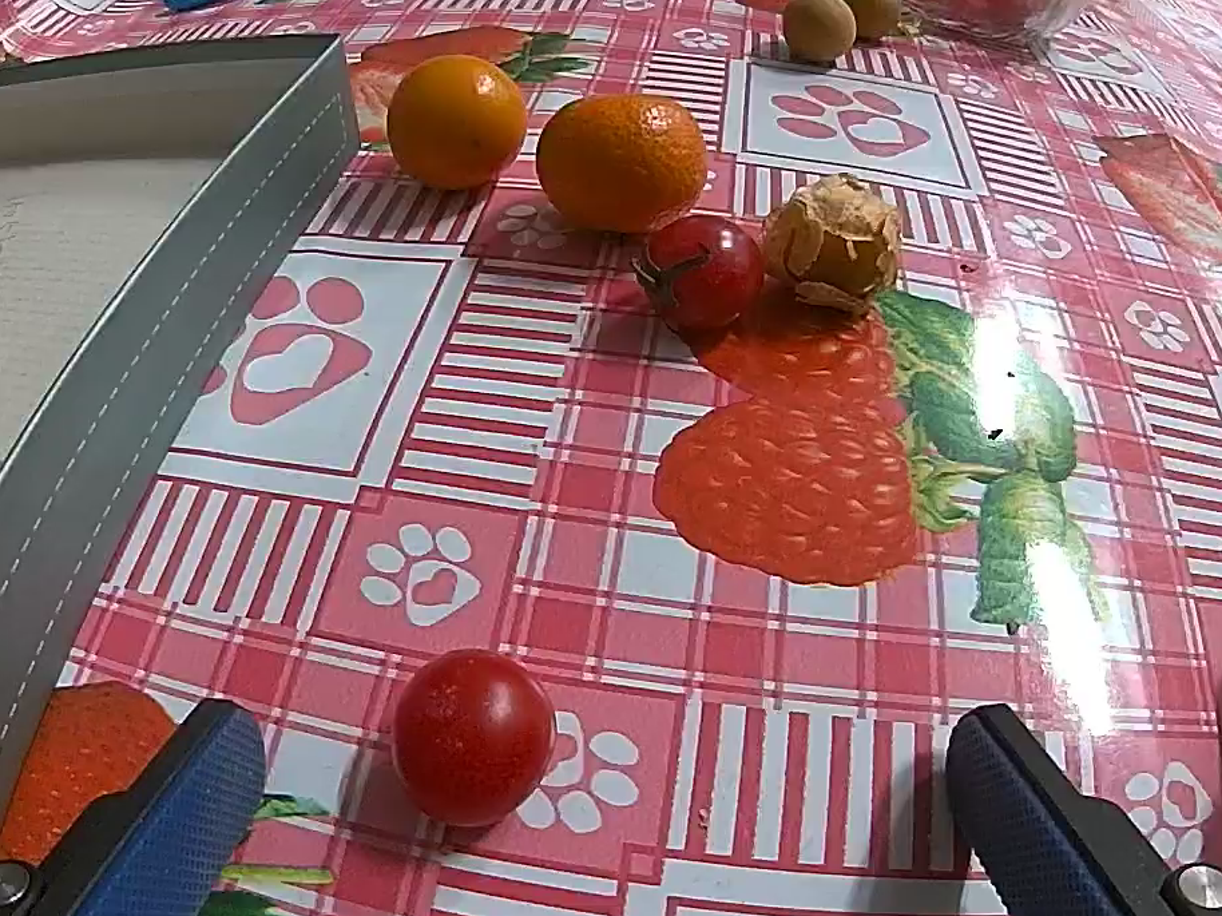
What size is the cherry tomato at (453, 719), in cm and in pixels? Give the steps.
Actual span ≈ 2.2 cm
Endpoints: (414, 673), (523, 801)
Span in the image = √((523 − 414)² + (801 − 673)²) = 168 px
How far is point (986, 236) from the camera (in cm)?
19.0
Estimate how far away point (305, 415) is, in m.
0.151
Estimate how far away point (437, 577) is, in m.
0.131
